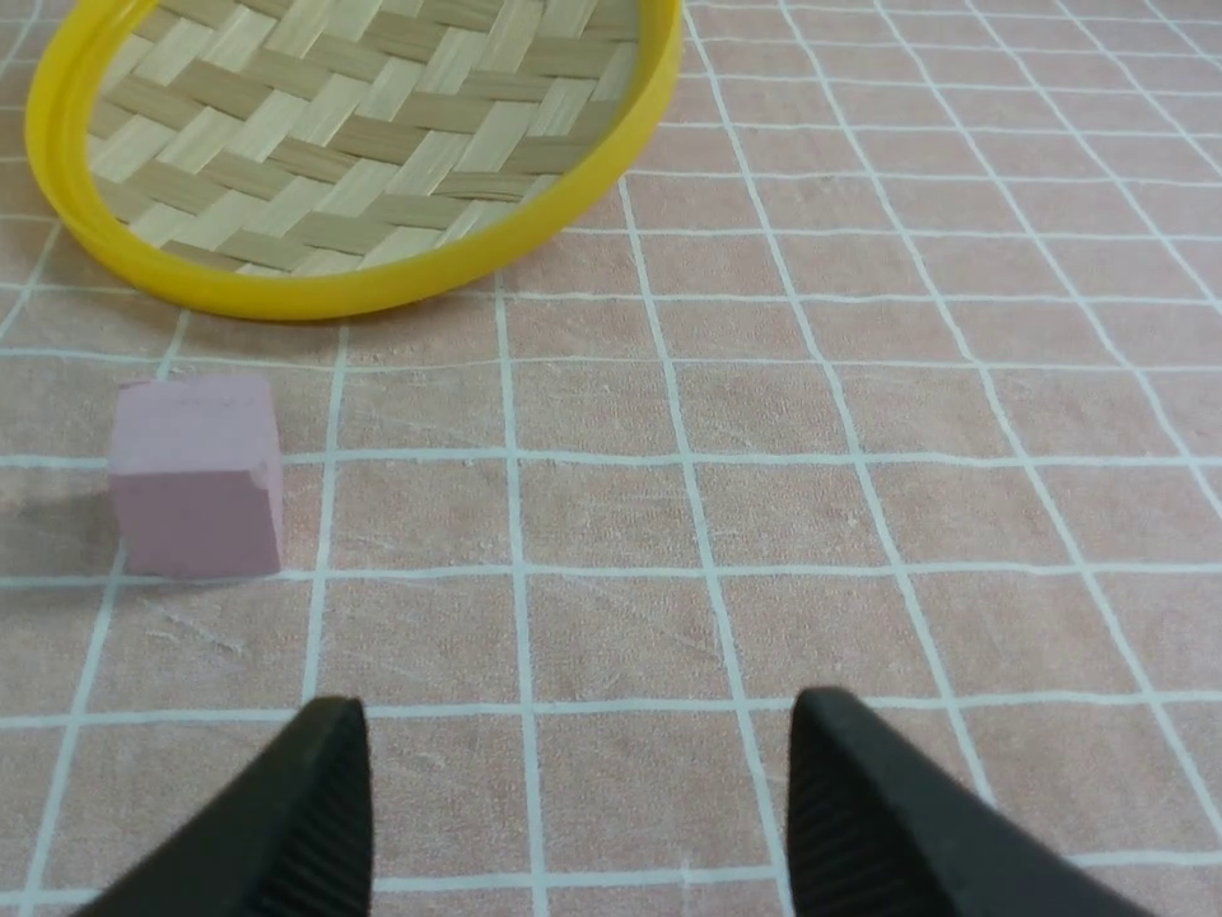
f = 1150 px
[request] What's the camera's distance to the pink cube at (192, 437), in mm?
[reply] 263 millimeters
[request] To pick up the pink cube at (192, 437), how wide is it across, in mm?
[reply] 37 millimeters
